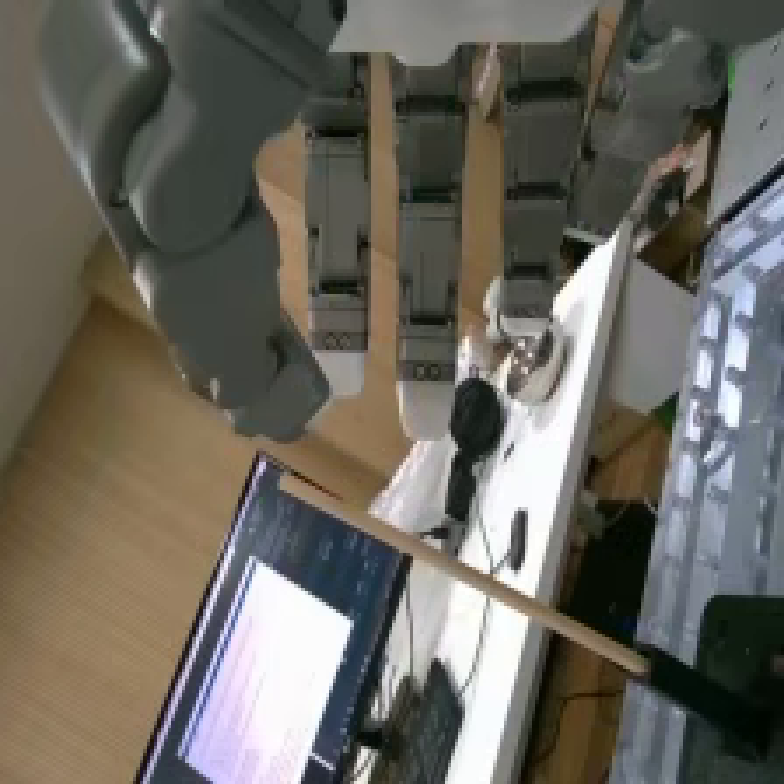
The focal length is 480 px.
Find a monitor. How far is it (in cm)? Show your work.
Location: (278, 673)
Opposite edges: (196, 618), (376, 685)
Size in pixels = √((376 - 196)² + (685 - 618)²) = 192 px
True size ≈ 33.2 cm
Depth = focal length × true size / size in pixels = 480 × 33.2 / 192 = 83.0 cm
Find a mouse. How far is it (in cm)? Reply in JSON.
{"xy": [519, 544], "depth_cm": 59.6}
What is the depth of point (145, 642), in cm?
229.4
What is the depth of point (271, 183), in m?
2.872
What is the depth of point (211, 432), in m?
2.498
